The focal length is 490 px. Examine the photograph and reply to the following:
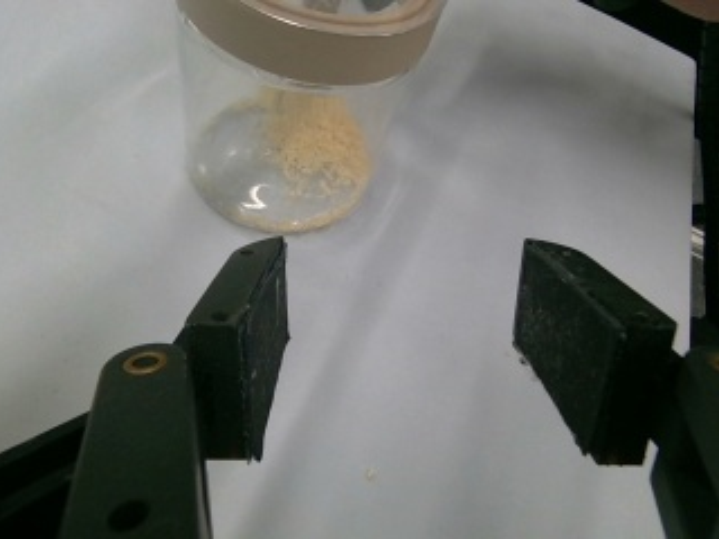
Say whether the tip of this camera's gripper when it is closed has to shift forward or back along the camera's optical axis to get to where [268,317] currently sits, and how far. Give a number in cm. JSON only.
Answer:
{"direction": "back", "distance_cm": 2.1}

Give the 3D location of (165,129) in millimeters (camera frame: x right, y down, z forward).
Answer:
(-84, -61, 210)

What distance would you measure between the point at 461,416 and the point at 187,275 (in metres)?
0.115

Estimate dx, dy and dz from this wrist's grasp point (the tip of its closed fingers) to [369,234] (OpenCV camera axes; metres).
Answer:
(-0.005, -0.017, 0.098)

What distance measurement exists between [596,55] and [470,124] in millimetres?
132

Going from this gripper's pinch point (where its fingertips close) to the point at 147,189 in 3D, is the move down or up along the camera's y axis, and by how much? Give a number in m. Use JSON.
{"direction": "up", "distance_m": 0.034}

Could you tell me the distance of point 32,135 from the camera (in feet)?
0.633

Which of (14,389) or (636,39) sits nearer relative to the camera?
(14,389)

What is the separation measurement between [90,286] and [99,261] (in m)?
0.010

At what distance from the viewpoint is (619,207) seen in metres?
0.257

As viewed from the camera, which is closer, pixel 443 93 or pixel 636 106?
pixel 443 93

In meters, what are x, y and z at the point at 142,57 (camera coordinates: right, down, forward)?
(-0.102, -0.100, 0.227)

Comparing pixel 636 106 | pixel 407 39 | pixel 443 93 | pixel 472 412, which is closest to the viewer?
pixel 407 39

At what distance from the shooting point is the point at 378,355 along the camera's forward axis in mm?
184

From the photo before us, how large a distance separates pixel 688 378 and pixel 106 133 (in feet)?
0.705

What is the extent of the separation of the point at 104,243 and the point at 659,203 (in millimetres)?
275

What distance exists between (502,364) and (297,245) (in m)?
0.095

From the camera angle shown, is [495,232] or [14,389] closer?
[14,389]

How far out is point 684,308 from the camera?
23.5 cm

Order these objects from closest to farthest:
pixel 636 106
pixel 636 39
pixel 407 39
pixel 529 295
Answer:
pixel 529 295 → pixel 407 39 → pixel 636 106 → pixel 636 39

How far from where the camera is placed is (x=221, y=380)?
7.4 cm

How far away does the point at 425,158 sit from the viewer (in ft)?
0.789

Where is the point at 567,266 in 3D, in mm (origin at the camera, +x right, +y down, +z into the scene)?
(38, -1, 90)

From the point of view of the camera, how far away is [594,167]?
26.8cm

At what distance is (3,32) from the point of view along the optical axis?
214mm

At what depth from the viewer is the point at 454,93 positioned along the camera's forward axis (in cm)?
27.0

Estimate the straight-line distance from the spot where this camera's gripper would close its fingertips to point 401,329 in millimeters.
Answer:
84
